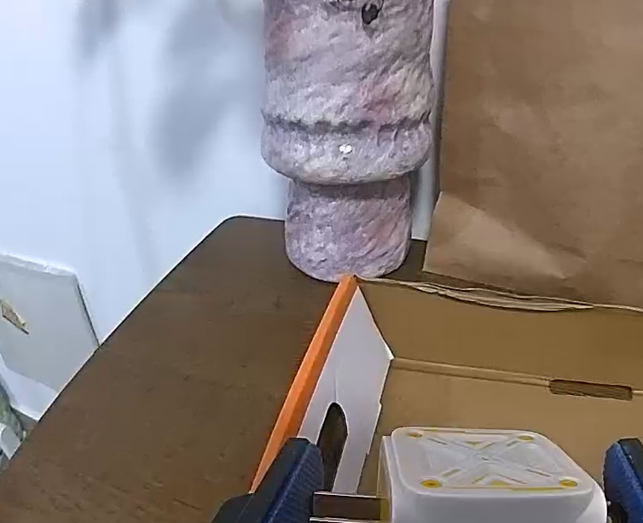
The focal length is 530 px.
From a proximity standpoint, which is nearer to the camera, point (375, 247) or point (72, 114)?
point (375, 247)

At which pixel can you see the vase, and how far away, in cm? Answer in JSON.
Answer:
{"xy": [344, 117], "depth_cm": 33.9}

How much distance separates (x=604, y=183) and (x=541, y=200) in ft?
0.17

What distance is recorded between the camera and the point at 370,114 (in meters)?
0.34

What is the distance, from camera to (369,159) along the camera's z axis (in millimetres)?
355

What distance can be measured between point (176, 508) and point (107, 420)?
9.0 cm

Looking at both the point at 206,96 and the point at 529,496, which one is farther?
the point at 206,96

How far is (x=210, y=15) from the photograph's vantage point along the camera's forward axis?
18.69 inches

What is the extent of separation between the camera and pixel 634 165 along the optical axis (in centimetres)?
32.2

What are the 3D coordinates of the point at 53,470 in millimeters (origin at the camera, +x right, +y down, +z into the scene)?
(-179, 122, 284)

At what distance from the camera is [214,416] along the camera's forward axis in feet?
1.04

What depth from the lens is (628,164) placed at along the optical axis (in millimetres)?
323

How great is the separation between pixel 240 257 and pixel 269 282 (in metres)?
0.06

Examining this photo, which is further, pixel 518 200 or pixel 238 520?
pixel 518 200

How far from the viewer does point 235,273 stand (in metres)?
0.45

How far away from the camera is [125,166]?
612 mm

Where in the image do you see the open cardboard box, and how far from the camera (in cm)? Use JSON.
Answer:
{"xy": [635, 355], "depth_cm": 28.2}

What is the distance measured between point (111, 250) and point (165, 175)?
176 mm

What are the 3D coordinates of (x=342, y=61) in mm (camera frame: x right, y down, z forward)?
(8, -128, 322)
